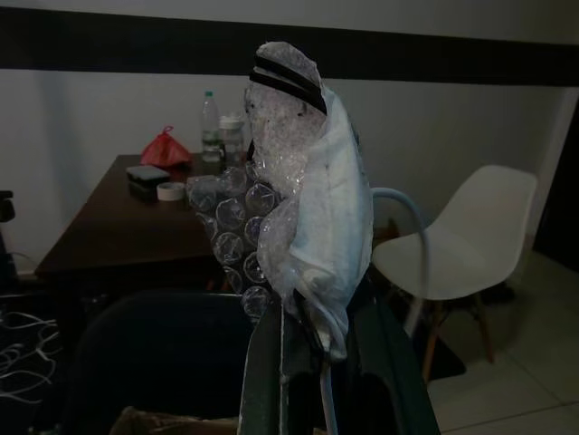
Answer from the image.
Point 386,358 and point 270,159: which of them is farther from the lens?

It's point 270,159.

In this picture, how far from the camera is point 285,263?

Maybe 77 millimetres.

Point 75,396 closer than 1000 millimetres to the lens?

Yes

Which of these two is further from the camera: point 336,353, point 188,318?

Point 188,318 is further.

